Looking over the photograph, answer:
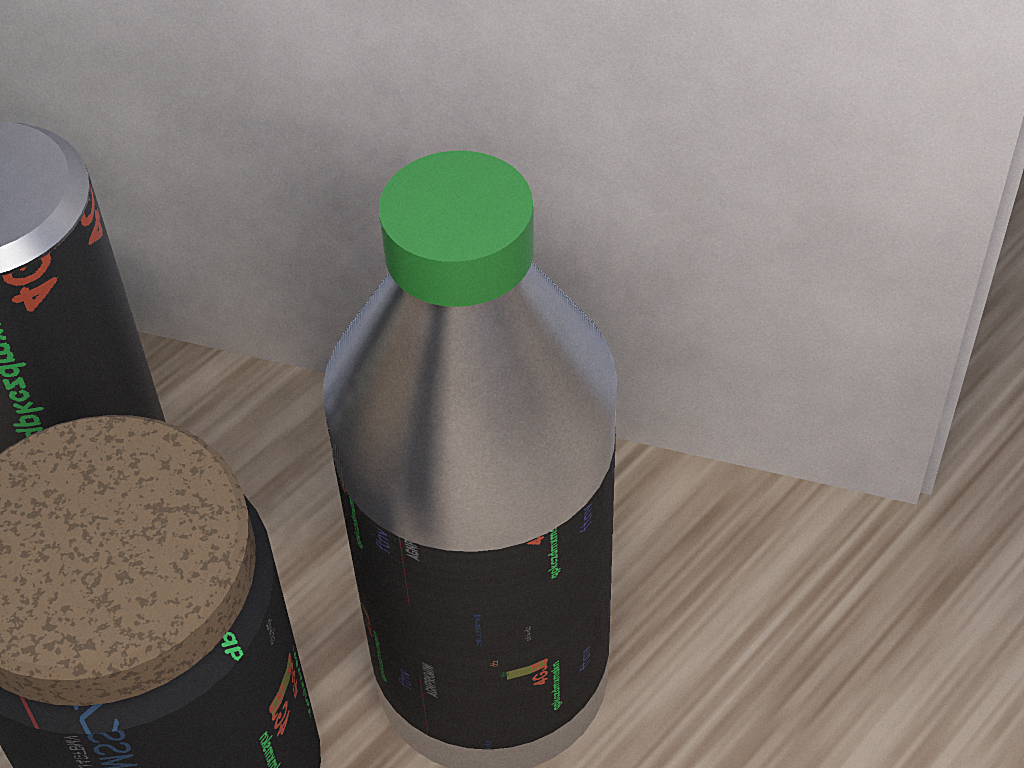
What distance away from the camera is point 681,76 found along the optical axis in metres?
0.407

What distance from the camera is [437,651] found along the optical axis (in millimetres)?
410

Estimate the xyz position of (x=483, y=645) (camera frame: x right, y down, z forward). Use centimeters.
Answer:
(-0.7, 6.1, 40.4)

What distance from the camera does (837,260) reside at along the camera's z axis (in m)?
0.439

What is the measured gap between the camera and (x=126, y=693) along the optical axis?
1.172 ft

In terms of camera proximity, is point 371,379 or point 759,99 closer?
point 371,379

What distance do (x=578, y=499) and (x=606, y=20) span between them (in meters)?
0.113

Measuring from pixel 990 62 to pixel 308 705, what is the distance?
22.6cm

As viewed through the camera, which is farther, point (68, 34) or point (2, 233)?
point (68, 34)

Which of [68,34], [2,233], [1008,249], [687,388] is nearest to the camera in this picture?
[2,233]

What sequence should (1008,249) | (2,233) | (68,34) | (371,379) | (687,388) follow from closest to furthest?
(371,379) < (2,233) < (68,34) < (687,388) < (1008,249)

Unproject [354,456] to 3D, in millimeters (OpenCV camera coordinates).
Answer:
(-33, 15, 365)

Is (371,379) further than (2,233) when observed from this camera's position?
No

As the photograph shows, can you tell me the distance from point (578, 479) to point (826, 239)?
0.109 m

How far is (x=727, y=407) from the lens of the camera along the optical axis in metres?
0.499

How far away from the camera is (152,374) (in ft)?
1.794

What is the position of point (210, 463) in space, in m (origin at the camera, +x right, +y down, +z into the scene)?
(-0.066, 0.018, 0.379)

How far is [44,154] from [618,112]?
14.0cm

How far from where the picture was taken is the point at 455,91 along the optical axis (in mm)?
433

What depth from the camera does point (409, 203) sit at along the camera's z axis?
0.335 meters

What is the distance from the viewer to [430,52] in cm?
42.5

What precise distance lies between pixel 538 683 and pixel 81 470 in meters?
0.124
